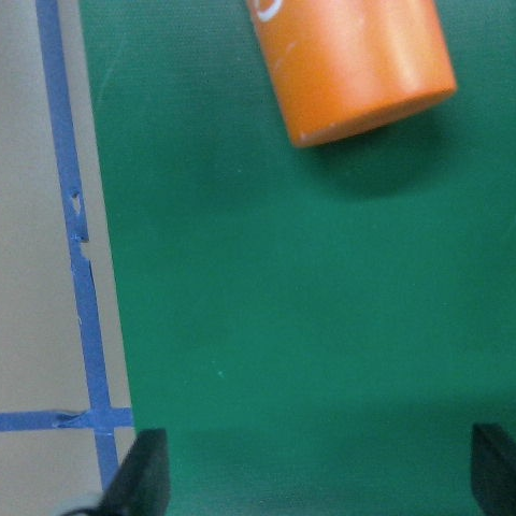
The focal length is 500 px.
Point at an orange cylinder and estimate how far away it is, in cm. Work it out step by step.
Position in the image: (357, 65)
Opposite edges: (270, 76), (441, 27)
Span in the image = sqrt((441 - 270)^2 + (76 - 27)^2) = 178 px
True span: about 4.5 cm
Distance = focal length * true span / span in the image = 500 * 4.5 / 178 = 12.6 cm
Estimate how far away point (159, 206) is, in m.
0.160
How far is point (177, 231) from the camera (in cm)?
16.1
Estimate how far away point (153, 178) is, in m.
0.158
